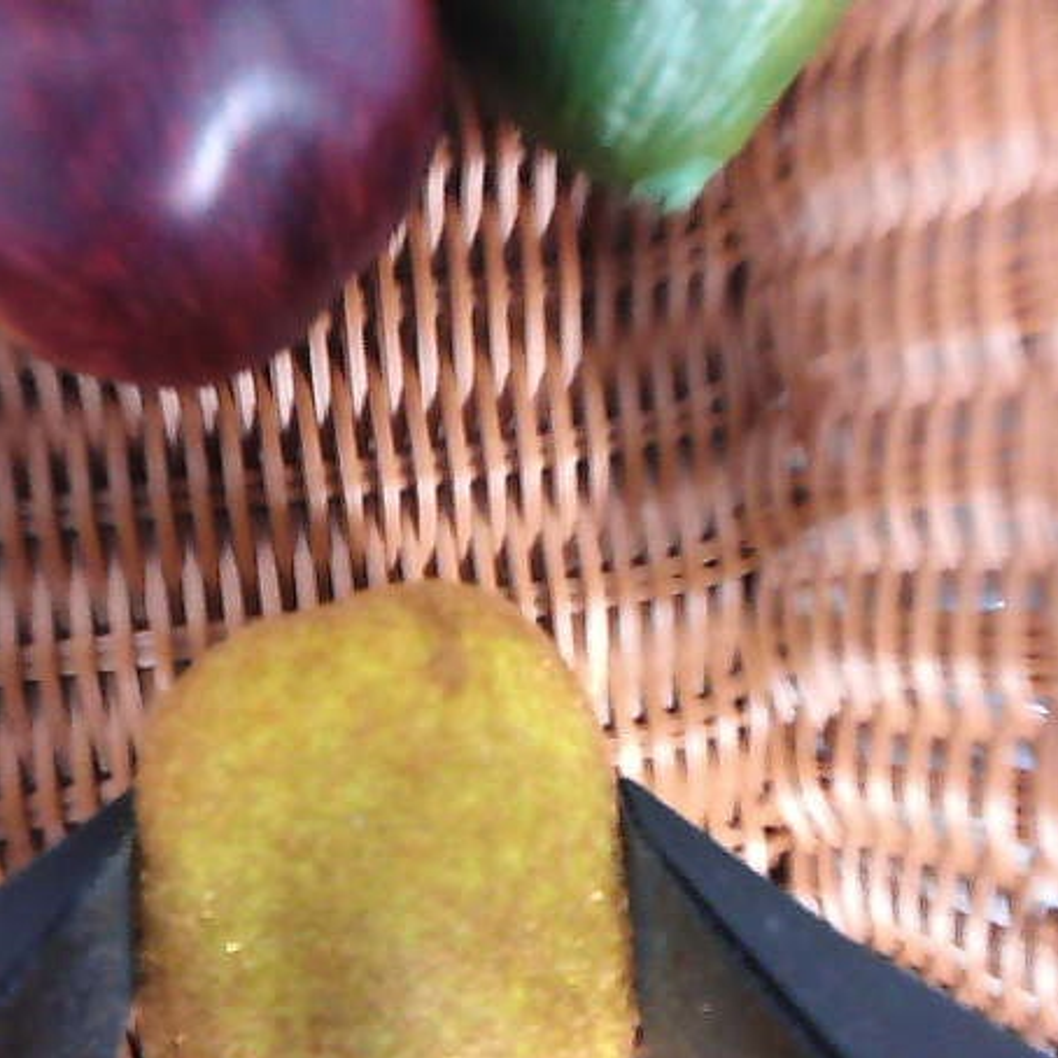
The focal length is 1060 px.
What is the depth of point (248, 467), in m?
0.155
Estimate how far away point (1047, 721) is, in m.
0.123
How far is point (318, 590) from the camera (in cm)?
15.7
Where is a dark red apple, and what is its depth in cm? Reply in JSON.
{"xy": [152, 180], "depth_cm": 9.8}
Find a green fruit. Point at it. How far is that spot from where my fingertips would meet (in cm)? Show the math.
Where the fingertips would meet: at (394, 815), depth: about 12.3 cm
Green fruit: at (385, 903), depth: about 10.4 cm
Ahead = object depth - fingertip depth = 10.4 - 12.3 = -1.9 cm
Right of the fingertips: about -0.1 cm
Down from the fingertips: about 0.4 cm
Straight-line distance = sqrt(ahead^2 + right^2 + down^2) = sqrt((-1.9)^2 + (-0.1)^2 + 0.4^2) = 1.9 cm
